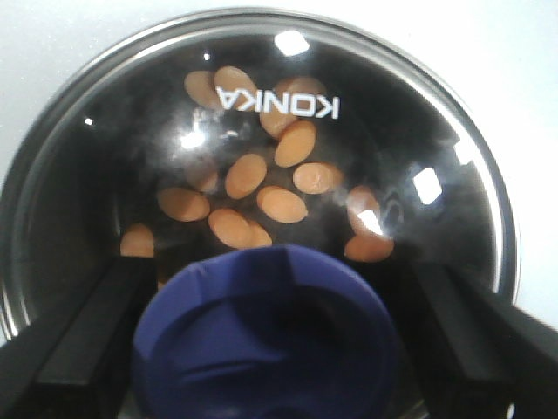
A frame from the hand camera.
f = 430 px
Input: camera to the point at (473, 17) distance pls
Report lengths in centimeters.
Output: 21.6 centimeters.
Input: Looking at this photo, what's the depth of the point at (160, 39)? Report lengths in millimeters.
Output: 171 millimeters.
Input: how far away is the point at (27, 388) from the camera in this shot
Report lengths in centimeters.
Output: 6.5 centimeters.
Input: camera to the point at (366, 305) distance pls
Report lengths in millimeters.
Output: 87 millimeters.
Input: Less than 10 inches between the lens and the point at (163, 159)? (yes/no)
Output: Yes.
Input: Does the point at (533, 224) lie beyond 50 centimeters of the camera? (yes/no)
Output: No.
